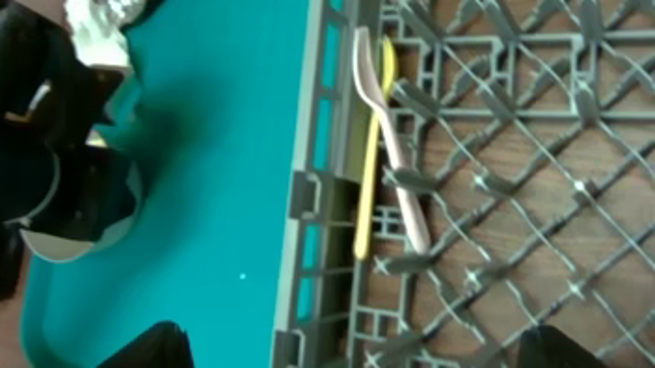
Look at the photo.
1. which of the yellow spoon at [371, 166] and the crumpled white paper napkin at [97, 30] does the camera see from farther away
That would be the crumpled white paper napkin.
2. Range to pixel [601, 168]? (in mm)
About 379mm.
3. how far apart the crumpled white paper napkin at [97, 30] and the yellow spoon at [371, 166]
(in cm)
About 30.2cm, straight-line.
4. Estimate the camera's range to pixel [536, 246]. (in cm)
That's 39.2cm.
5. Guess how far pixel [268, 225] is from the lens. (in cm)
Close to 48.9cm.
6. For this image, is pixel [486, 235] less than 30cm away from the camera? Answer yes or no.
No
